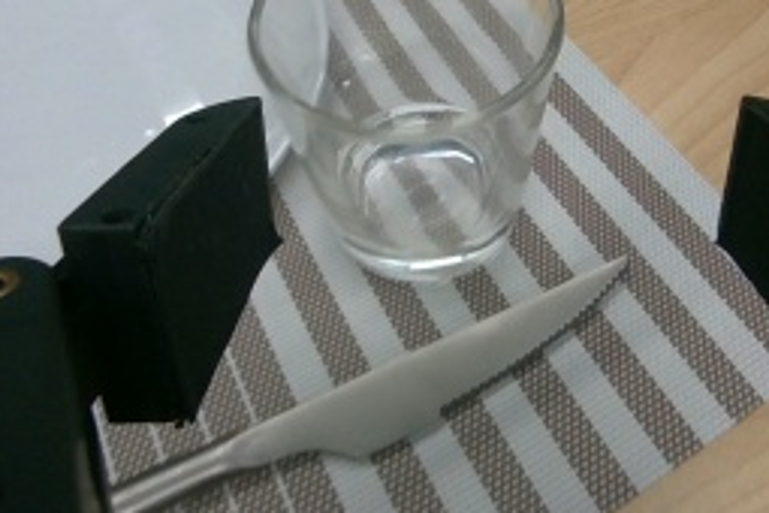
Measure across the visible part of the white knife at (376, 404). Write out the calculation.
Physical span ≈ 1.9 cm
Opposite edges: (363, 375), (393, 441)
Span in pixels = sqrt((393 - 363)^2 + (441 - 375)^2) = 72 px
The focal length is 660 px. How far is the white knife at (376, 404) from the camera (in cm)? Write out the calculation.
Depth = focal length * physical span / span in pixels = 660 * 1.9 / 72 = 17.4 cm
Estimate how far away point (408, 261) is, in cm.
18.8
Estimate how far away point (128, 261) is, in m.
0.069
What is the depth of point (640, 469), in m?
0.176
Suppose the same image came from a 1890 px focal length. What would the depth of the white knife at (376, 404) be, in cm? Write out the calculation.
Depth = focal length * physical span / span in pixels = 1890 * 1.9 / 72 = 49.9 cm
